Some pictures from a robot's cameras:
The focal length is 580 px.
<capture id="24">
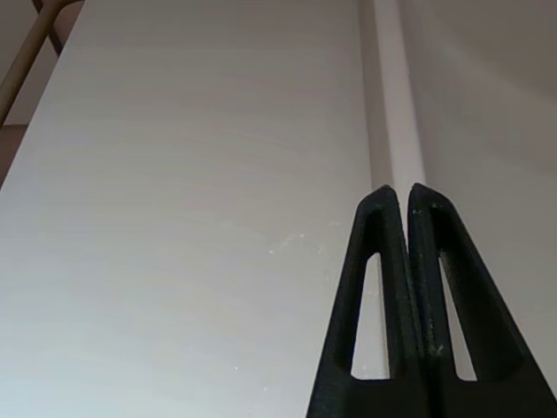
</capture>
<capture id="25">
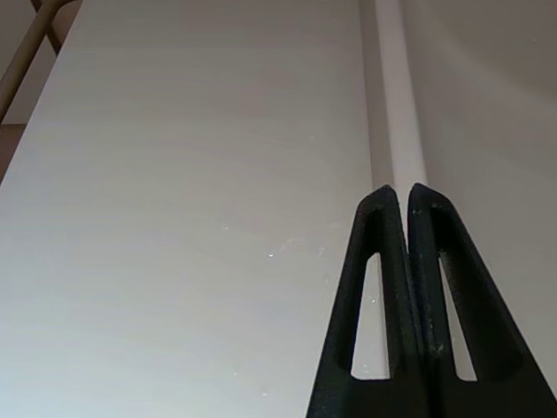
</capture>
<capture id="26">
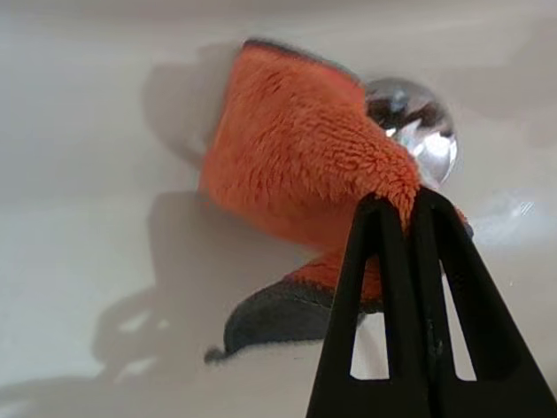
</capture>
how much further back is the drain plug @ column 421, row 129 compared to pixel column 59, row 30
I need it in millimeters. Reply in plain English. Close to 54 millimetres.
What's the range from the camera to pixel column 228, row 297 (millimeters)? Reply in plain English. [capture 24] It's about 293 millimetres away.
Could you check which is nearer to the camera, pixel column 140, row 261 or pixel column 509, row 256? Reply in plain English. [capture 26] Looks like pixel column 140, row 261.
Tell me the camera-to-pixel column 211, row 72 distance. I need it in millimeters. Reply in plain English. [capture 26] 293 millimetres or so.
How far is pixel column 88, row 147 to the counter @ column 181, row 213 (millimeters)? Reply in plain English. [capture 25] 86 millimetres or so.
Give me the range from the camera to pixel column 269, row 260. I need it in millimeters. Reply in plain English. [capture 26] It's about 281 millimetres away.
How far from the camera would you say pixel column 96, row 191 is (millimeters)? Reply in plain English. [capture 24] Roughly 350 millimetres from the viewpoint.
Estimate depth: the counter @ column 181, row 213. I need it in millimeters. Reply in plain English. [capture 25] 330 millimetres.
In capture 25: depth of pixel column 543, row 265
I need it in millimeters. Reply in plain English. The depth is 338 millimetres.
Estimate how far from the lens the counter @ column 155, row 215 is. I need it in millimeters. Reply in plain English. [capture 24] 333 millimetres or so.
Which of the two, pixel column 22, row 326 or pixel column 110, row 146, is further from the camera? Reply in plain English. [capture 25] Pixel column 110, row 146 lies farther out.
